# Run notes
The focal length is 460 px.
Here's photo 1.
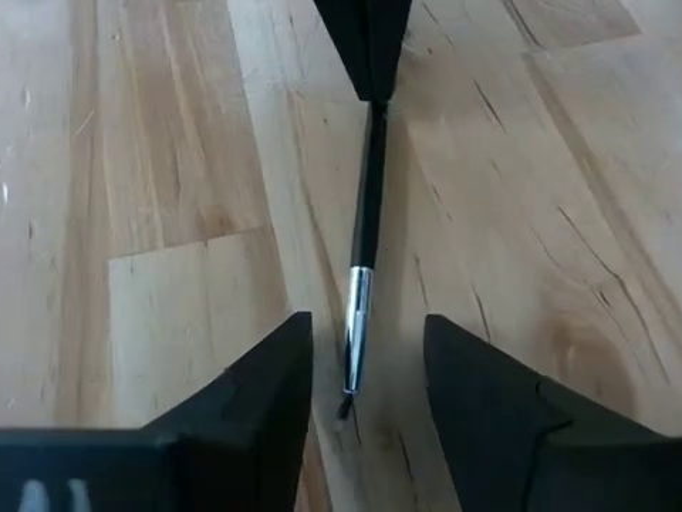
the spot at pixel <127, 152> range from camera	13 cm
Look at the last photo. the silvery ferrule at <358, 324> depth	11 cm
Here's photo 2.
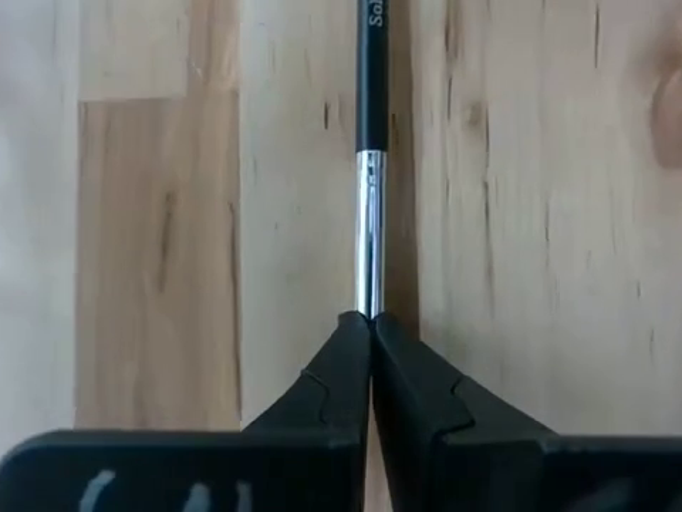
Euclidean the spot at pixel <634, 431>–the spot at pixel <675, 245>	4 cm
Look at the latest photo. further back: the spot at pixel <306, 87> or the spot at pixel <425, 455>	the spot at pixel <306, 87>
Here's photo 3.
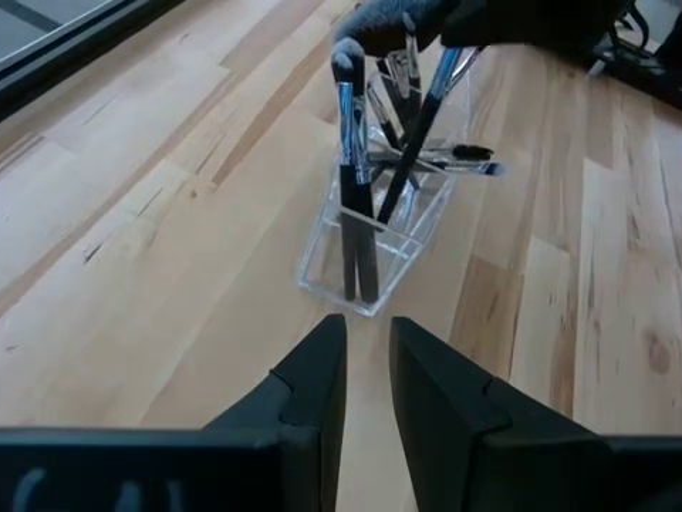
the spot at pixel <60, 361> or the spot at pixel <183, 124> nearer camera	the spot at pixel <60, 361>
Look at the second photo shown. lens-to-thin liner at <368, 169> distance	11 cm
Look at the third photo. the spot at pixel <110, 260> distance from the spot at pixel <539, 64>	52 cm
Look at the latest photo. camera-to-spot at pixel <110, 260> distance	26 cm
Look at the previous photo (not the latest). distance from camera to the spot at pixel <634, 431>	11 cm
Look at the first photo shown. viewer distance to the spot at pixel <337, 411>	10 cm
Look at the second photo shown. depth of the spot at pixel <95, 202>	12 cm
